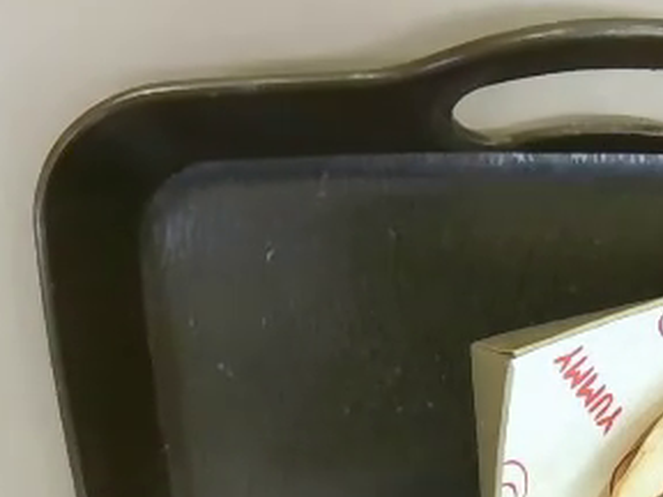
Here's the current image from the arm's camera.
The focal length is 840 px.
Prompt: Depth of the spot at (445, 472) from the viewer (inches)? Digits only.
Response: 8.9

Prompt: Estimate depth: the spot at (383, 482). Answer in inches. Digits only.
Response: 9.0

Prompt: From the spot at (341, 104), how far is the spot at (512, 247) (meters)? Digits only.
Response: 0.059

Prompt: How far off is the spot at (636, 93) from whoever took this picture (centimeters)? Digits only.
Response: 20.1

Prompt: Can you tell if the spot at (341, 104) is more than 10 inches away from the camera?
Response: No

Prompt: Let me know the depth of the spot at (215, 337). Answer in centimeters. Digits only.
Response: 22.4

